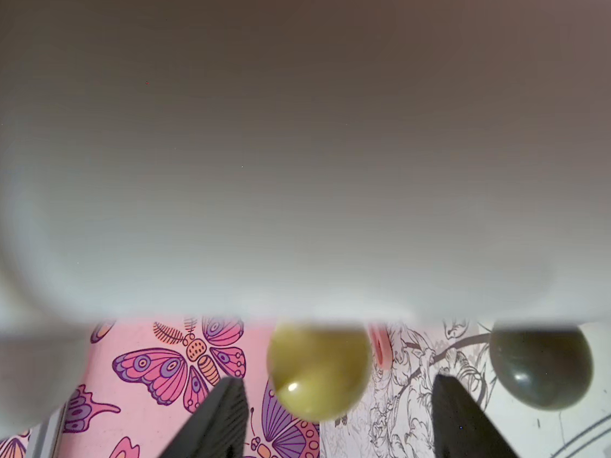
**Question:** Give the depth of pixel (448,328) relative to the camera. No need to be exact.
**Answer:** 9 inches

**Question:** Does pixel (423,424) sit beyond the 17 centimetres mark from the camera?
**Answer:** yes

